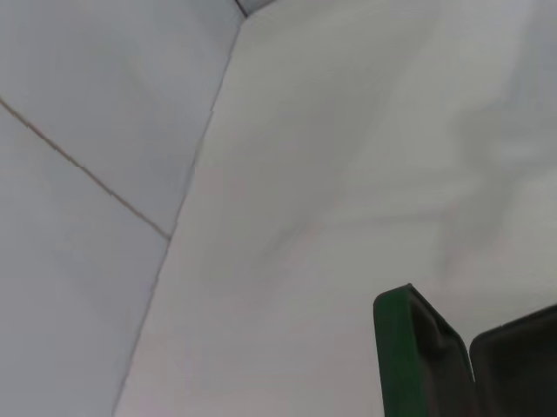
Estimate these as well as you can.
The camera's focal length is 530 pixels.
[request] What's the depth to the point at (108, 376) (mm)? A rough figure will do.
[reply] 420 millimetres
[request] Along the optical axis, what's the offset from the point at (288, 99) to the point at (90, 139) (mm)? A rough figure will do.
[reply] -81 millimetres
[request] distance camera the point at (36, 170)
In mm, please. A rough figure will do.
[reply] 409 millimetres
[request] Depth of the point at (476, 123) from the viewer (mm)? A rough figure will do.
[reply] 376 millimetres
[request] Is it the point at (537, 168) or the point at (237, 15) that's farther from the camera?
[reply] the point at (237, 15)
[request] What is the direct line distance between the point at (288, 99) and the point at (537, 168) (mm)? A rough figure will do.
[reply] 274 millimetres
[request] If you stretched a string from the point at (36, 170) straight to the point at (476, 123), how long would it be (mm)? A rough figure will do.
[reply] 327 millimetres
